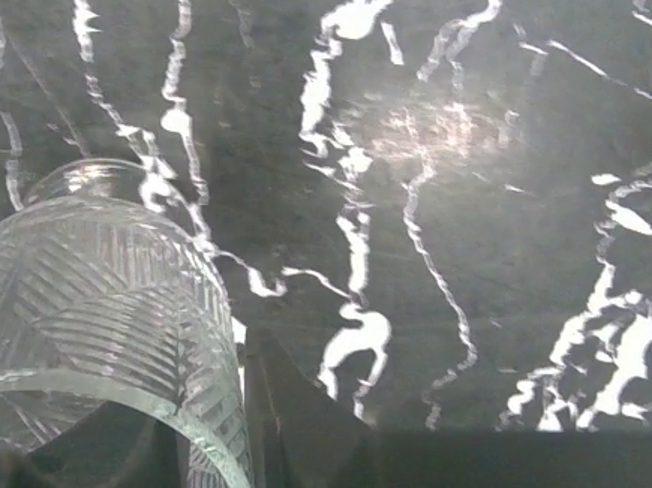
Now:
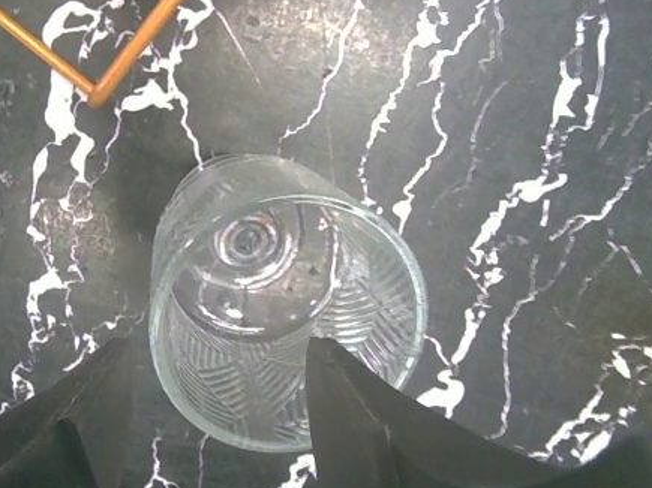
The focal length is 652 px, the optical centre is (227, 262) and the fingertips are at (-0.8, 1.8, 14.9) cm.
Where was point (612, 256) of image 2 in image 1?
[540, 65]
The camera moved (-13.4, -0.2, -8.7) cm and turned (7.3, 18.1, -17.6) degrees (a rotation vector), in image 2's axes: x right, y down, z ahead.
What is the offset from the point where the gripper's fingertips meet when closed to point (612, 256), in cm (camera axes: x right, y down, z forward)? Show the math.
Same point in image 1: (540, 65)
Lens distortion: small
Corrected for the turn = (540, 65) rotated by (-7.3, -18.1, 17.6) degrees = (339, 228)
Parallax in x = 339 - 612 = -273 px
Pixels from centre = 339 - 227 = 112 px
Depth = (focal length · move right - pixels from centre · move ahead) / parallax = (652 · (-13.4) - 112 · (-8.7)) / (-273) = (-8736.8 - (-974.4)) / (-273) = -7762.4 / (-273) = 28.4 cm
Right of the camera ≈ 16.9 cm
Down from the camera ≈ -0.3 cm
Offset = (right, down, depth) - fingertips = (16.9, -0.3, 28.4) - (-0.8, 1.8, 14.9) = (17.7, -2.1, 13.5) cm
Between the fingers? no
